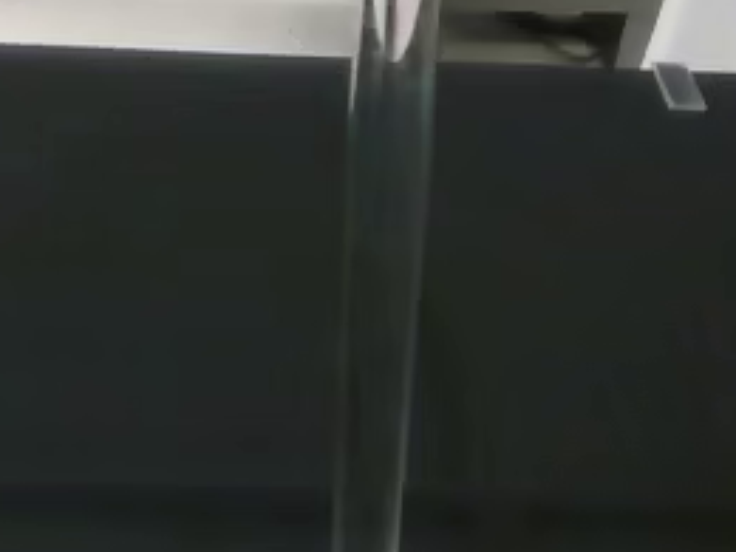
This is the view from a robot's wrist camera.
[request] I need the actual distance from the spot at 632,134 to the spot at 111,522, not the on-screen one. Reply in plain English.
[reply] They're about 14.8 inches apart.
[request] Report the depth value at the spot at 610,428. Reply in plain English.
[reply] That's 25.9 inches.
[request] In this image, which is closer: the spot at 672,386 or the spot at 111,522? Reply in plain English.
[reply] The spot at 111,522 is the nearer one.
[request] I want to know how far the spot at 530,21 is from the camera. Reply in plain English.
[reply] Approximately 98.4 inches.
